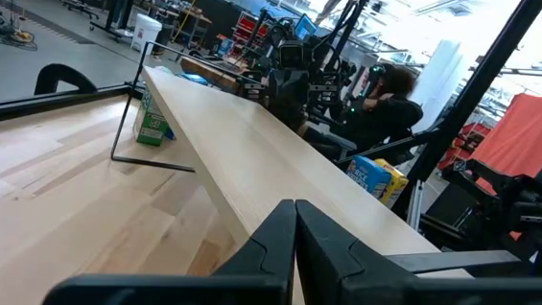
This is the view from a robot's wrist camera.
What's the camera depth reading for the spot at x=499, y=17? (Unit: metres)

3.83 meters

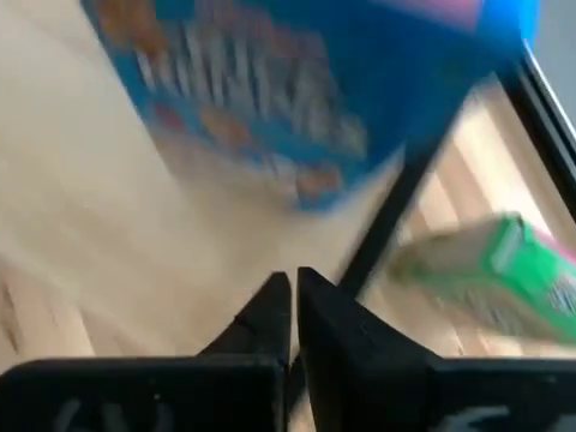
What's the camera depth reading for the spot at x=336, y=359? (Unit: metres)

0.07 meters

